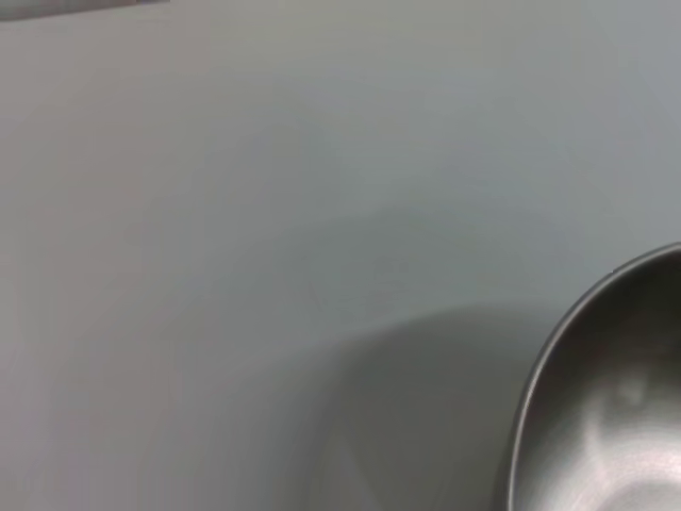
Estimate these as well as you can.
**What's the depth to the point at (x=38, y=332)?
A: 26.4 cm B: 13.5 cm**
A

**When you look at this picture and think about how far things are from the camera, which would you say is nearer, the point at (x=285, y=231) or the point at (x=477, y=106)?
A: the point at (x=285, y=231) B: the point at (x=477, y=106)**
A

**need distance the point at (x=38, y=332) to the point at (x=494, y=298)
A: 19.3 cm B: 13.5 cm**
A

